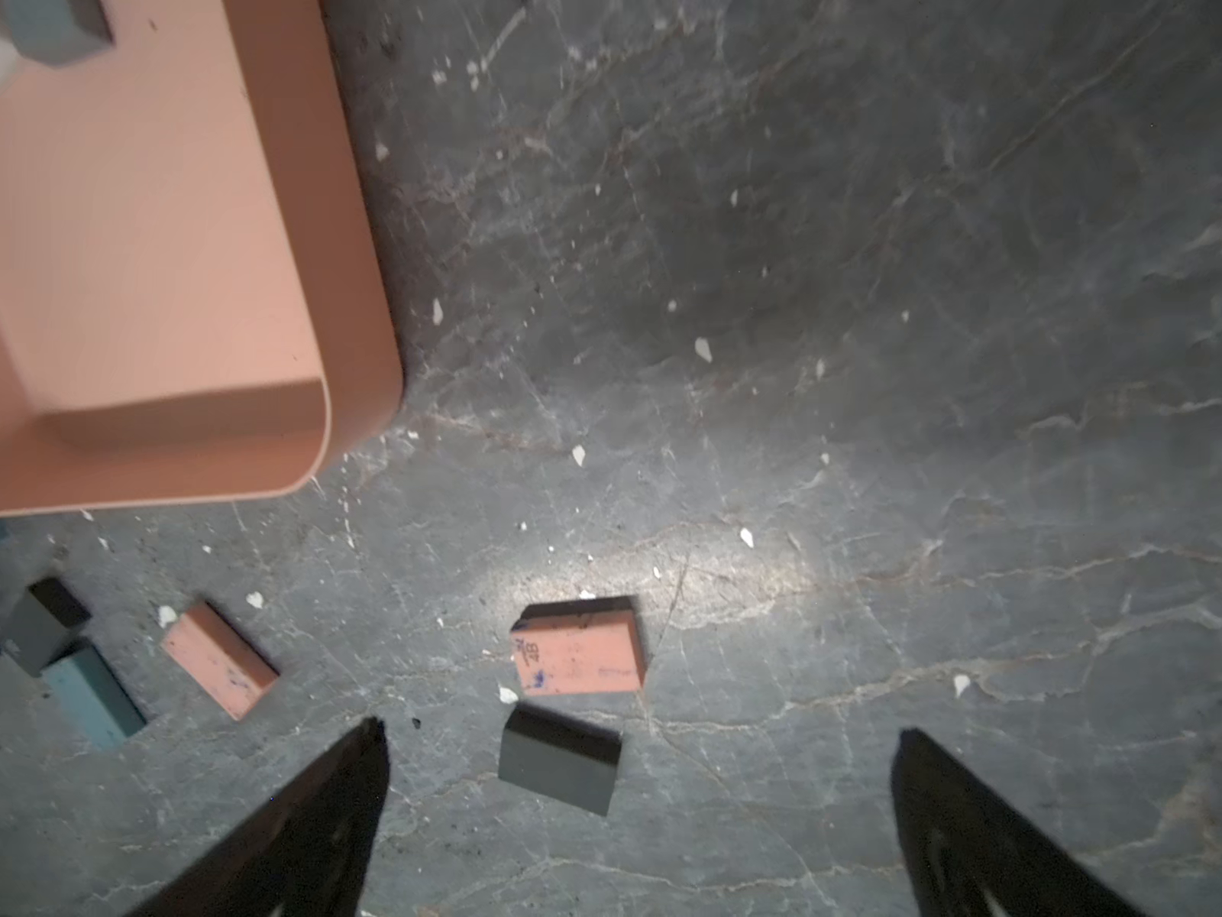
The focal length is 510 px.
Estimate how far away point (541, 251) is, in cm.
15.5
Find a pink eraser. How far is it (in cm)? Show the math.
Position in the image: (578, 655)
Edges: (513, 653), (642, 642)
Size in the image = √((642 - 513)² + (653 - 642)²) = 129 px
Real size ≈ 4.7 cm
Distance from the camera = focal length × real size / size in the image = 510 × 4.7 / 129 = 18.6 cm
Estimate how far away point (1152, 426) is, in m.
0.137
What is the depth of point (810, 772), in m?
0.185
